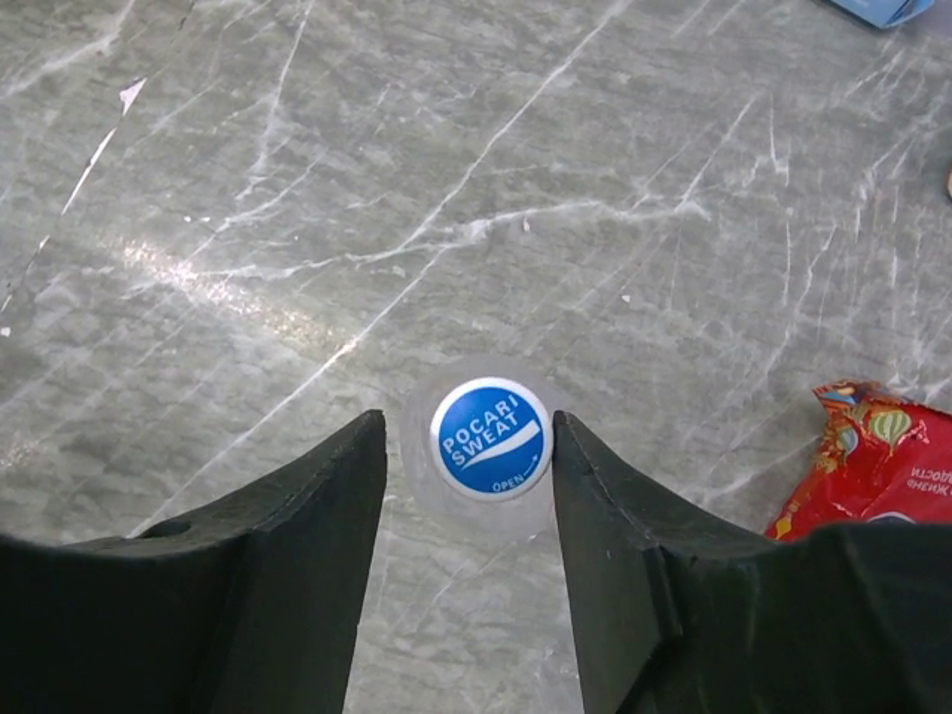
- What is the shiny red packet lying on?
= The red packet is lying on the grey marble-patterned surface.
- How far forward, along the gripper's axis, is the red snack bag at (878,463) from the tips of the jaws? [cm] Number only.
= 7.2
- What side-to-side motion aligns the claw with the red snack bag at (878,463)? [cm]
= right by 21.1
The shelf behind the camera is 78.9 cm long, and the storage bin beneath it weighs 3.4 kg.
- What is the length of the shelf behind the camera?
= The shelf behind the camera is 78.9 cm long.
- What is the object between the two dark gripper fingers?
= A bottle with a blue cap
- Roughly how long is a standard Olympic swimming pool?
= A standard Olympic swimming pool is 50 metres long.
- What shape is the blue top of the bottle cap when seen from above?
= The blue top of the cap is round.
